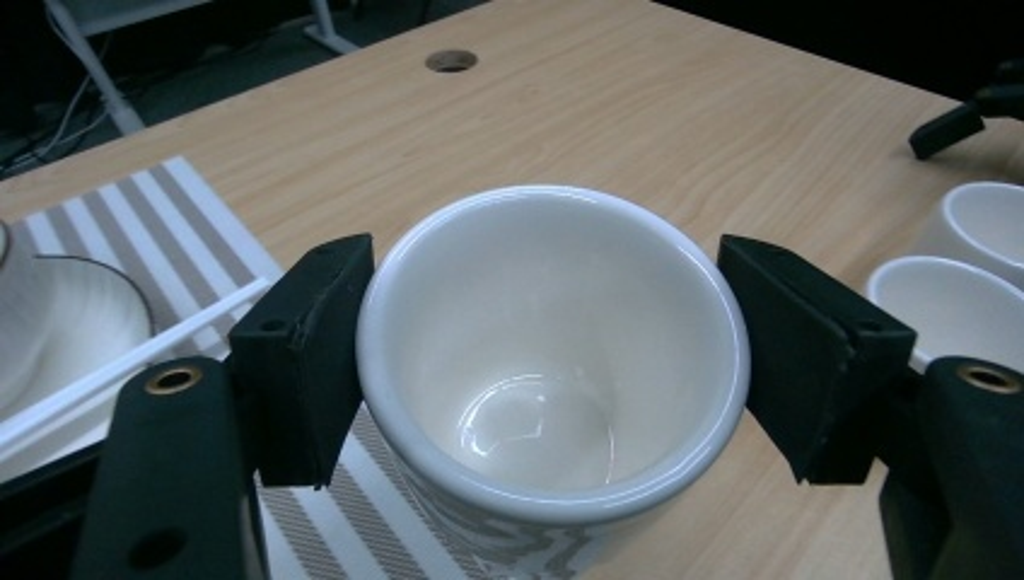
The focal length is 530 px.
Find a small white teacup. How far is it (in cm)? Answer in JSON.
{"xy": [979, 223], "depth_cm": 25.1}
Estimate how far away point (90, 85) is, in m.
1.82
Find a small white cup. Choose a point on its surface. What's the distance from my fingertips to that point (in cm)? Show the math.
Where the fingertips would meet: at (535, 267), depth ≈ 10.8 cm
Small white cup: at (551, 334), depth ≈ 13.2 cm
Forward = object depth - fingertip depth = 13.2 - 10.8 = 2.4 cm
Right of the fingertips ≈ 0.5 cm
Down from the fingertips ≈ 1.6 cm
Total distance = sqrt(forward^2 + right^2 + down^2) = sqrt(2.4^2 + 0.5^2 + 1.6^2) = 2.9 cm
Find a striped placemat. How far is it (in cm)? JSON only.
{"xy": [150, 223], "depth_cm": 34.6}
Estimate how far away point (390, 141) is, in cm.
40.5
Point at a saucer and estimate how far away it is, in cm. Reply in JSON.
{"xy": [100, 327], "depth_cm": 27.5}
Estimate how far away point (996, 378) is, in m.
0.07
